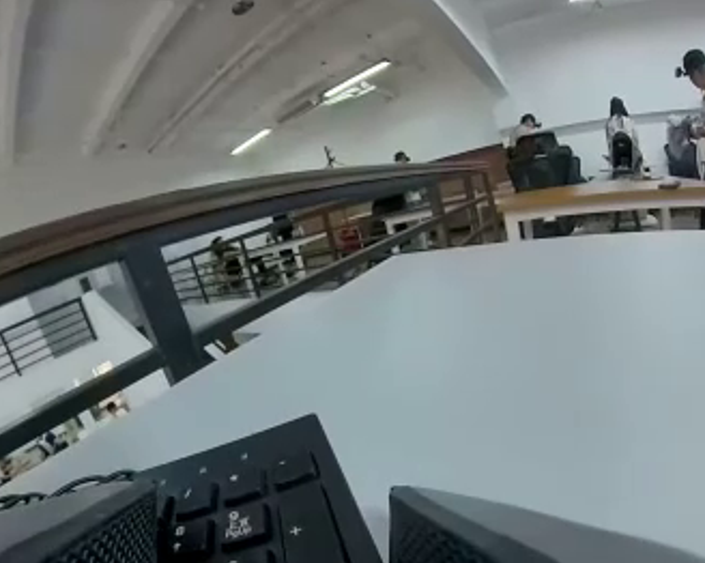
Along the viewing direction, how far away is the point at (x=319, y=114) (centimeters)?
546.1 centimeters

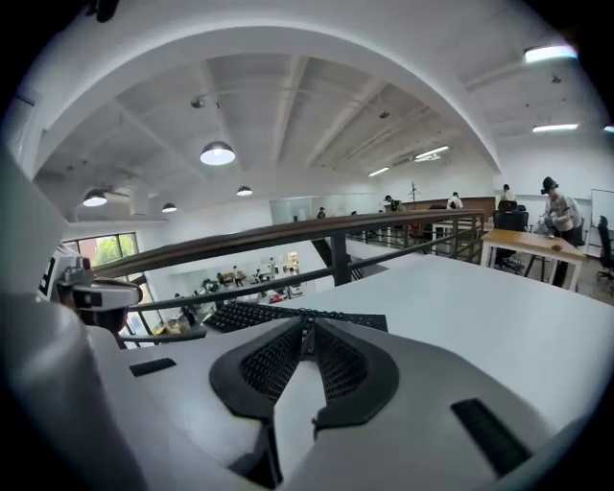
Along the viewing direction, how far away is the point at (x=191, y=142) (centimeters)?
246.5 centimeters

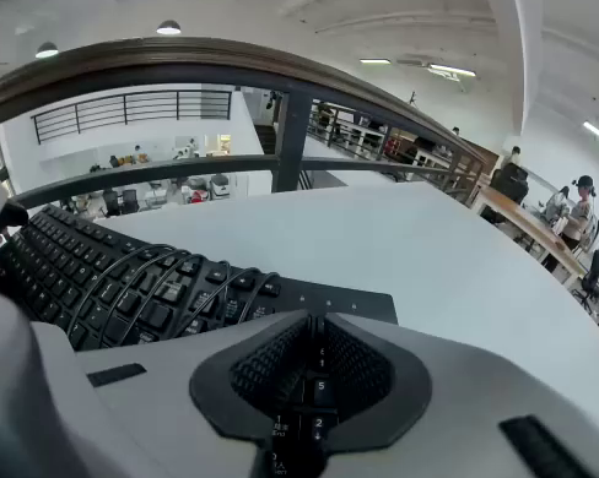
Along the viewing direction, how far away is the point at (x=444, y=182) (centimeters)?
101.7 centimeters

